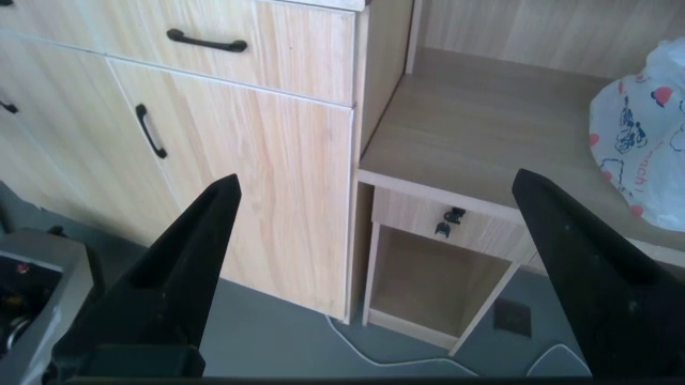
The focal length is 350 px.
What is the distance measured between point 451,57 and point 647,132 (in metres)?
0.387

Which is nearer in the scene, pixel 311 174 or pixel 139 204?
pixel 311 174

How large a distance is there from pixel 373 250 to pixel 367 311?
0.907 ft

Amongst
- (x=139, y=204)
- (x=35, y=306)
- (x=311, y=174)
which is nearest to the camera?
(x=311, y=174)

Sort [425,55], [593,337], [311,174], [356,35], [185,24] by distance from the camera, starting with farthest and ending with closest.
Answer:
1. [425,55]
2. [311,174]
3. [185,24]
4. [356,35]
5. [593,337]

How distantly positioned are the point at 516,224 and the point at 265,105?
1.342ft

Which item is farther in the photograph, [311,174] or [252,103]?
[311,174]

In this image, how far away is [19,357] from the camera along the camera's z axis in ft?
2.927

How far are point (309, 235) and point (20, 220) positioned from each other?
112.2 centimetres

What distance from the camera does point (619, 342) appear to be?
0.263 feet

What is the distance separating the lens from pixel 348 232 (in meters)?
0.660

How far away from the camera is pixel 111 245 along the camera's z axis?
1.128m

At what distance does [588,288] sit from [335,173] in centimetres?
48.2

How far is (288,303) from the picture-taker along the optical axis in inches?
40.56

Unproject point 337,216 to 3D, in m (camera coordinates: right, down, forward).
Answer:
(-0.009, 0.032, 0.635)

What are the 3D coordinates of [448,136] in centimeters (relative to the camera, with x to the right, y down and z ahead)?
(17.9, -10.5, 59.0)

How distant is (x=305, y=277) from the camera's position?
0.835m

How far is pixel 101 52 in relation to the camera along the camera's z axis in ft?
1.795

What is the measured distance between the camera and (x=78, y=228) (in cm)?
116.0

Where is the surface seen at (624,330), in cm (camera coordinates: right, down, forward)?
(6.3, 3.0, 7.8)

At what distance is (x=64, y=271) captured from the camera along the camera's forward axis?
917 millimetres

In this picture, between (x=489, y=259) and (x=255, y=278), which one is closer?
(x=489, y=259)

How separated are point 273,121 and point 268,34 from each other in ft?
0.419
